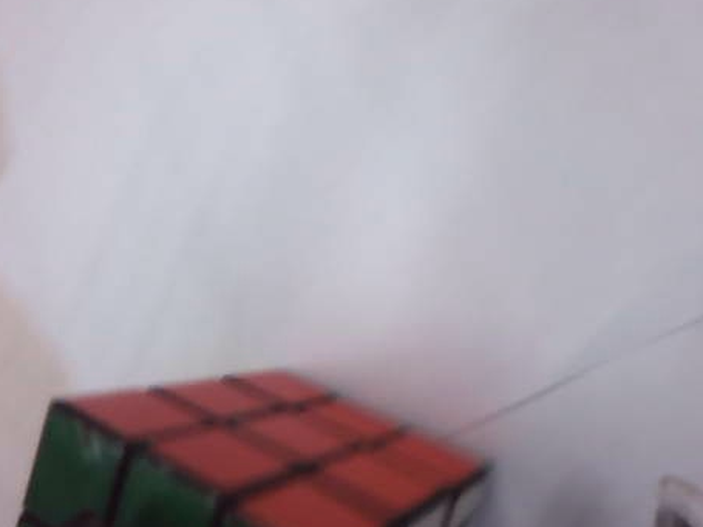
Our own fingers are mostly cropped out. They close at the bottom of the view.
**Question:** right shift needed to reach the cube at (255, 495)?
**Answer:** No

